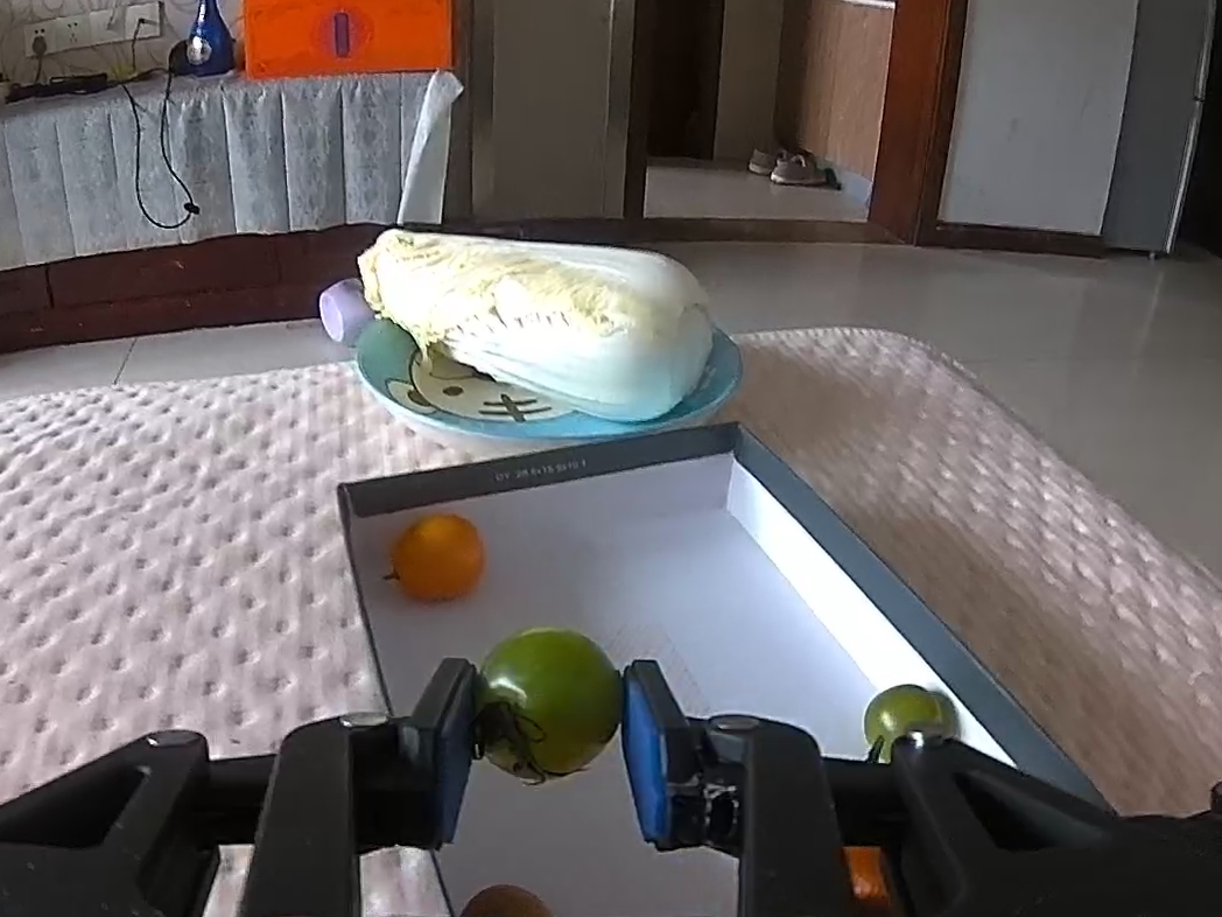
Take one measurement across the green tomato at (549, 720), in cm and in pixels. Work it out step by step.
Actual span ~ 2.7 cm
Opposite edges: (549, 628), (549, 779)
Span in pixels = 779 - 628 = 151 px
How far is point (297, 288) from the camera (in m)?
1.690
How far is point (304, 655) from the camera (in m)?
0.306
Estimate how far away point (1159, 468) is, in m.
1.448
